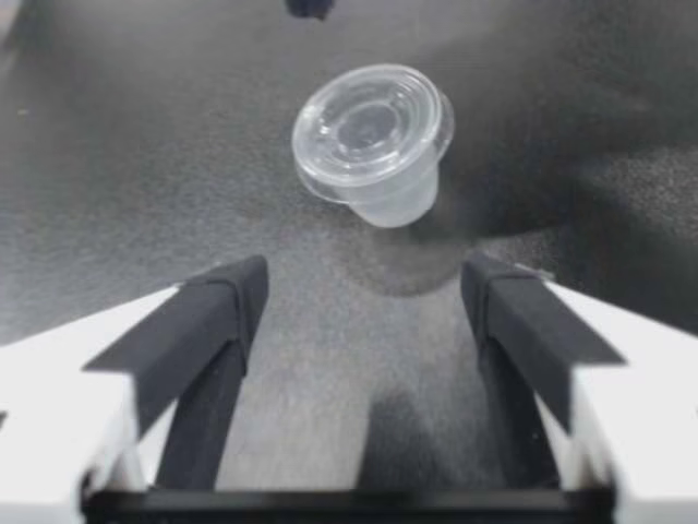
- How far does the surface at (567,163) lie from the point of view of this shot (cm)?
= 20.3
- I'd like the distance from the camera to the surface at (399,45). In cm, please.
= 25.5
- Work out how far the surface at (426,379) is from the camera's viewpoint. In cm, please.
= 18.0
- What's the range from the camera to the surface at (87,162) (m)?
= 0.276
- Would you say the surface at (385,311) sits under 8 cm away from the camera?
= no
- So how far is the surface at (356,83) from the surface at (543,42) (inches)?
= 3.0
